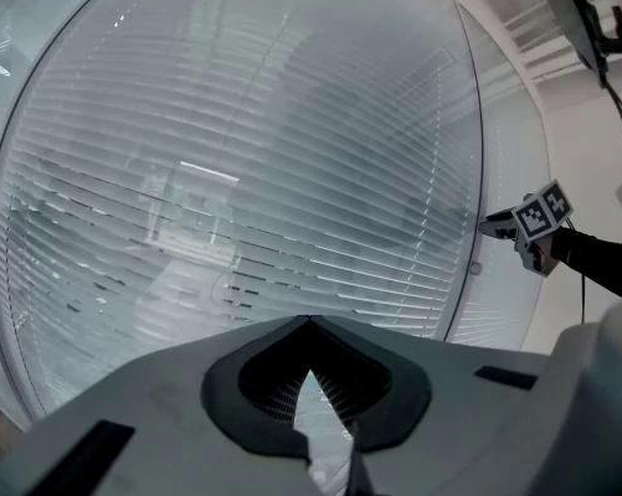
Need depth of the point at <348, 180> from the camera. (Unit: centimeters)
26.8cm
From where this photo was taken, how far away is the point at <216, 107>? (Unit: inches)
7.6in
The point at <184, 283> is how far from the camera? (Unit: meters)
0.215m
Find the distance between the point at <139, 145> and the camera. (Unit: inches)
6.7in
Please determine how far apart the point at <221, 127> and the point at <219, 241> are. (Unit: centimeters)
15.2cm
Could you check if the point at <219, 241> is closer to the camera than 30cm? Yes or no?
Yes
